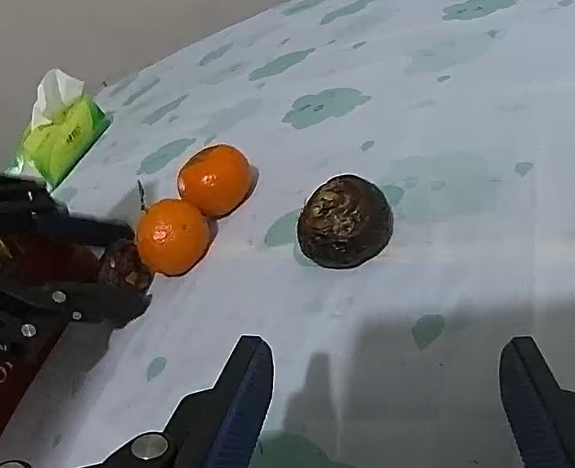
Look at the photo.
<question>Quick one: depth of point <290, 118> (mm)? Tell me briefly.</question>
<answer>The depth at point <290, 118> is 331 millimeters.</answer>
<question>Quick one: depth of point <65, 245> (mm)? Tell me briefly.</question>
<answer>The depth at point <65, 245> is 302 millimeters.</answer>
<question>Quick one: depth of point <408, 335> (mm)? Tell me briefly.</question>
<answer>The depth at point <408, 335> is 160 millimeters.</answer>
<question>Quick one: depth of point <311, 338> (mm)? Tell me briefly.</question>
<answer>The depth at point <311, 338> is 183 millimeters.</answer>
